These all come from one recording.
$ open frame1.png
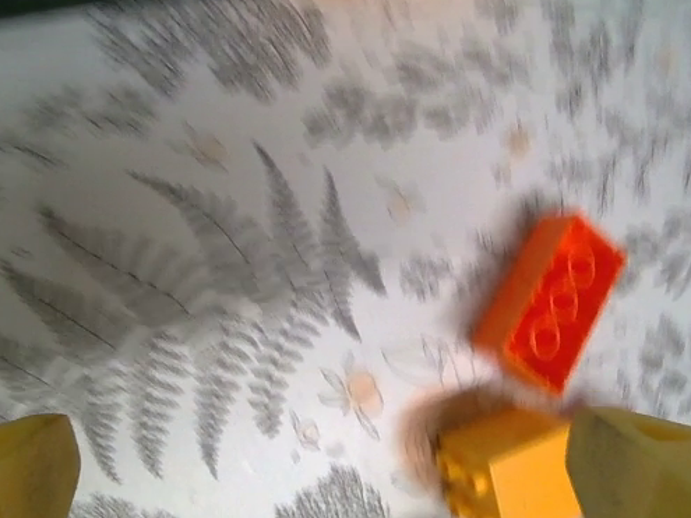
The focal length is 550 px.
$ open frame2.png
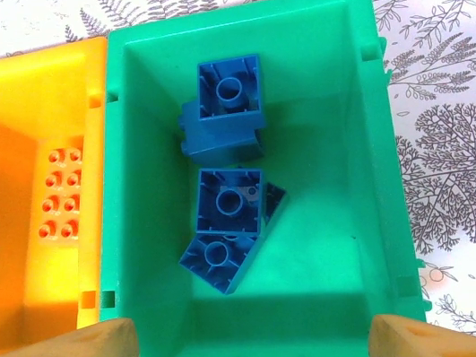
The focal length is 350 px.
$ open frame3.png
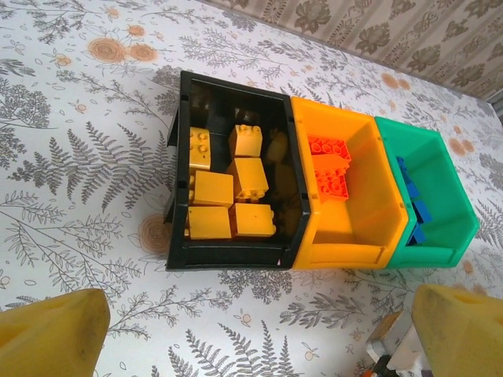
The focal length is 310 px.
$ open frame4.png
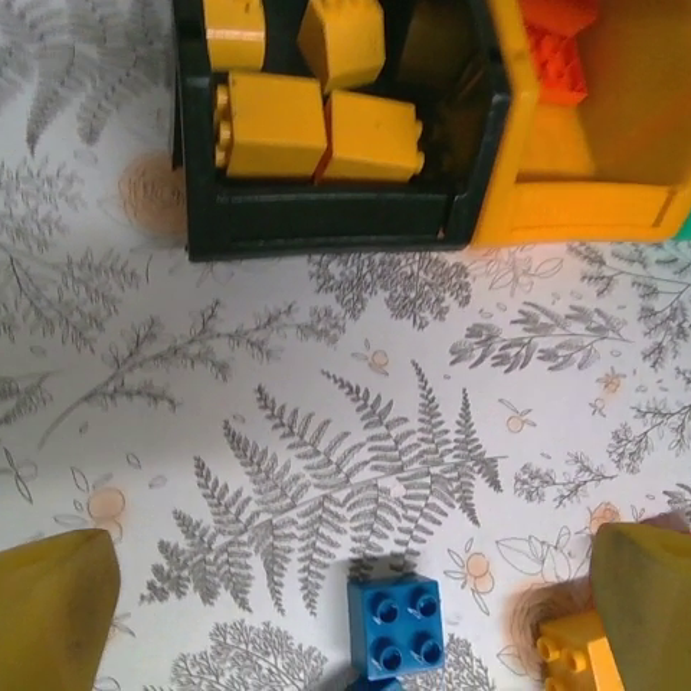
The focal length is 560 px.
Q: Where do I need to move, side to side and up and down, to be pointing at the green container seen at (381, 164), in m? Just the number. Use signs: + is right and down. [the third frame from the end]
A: (0.047, -0.029)
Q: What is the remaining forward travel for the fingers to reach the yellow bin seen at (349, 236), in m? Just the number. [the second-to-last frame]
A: 0.247
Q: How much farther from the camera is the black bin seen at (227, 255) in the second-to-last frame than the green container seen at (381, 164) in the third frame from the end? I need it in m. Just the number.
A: 0.144
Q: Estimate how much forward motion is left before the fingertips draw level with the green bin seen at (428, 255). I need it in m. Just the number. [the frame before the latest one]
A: 0.226
